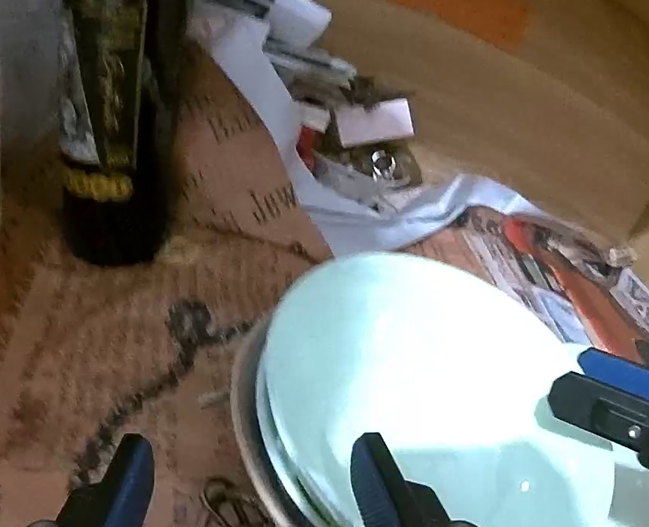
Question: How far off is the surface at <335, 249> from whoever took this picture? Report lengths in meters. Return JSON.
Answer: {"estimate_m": 0.340}

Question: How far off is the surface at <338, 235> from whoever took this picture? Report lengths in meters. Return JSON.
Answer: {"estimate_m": 0.358}

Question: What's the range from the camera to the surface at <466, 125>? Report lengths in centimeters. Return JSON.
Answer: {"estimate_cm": 49.2}

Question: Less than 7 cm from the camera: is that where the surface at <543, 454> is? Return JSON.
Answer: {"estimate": false}

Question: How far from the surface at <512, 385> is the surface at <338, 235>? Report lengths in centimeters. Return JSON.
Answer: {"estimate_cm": 19.8}

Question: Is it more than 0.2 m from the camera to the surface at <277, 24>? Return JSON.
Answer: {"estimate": true}

